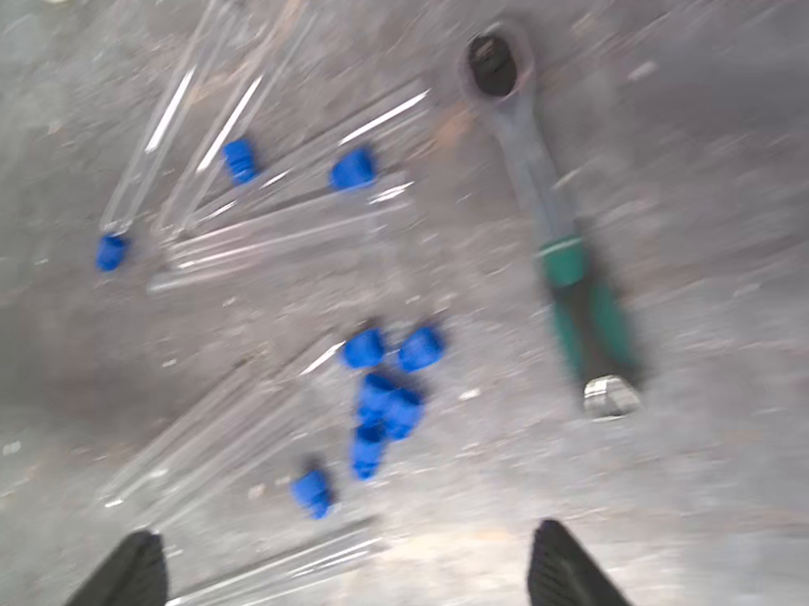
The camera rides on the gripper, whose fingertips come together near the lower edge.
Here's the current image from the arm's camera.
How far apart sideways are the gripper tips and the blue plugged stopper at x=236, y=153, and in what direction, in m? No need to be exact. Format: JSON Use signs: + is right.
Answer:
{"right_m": -0.06}
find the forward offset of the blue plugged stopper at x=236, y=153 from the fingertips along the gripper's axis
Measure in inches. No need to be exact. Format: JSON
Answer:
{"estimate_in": 9}
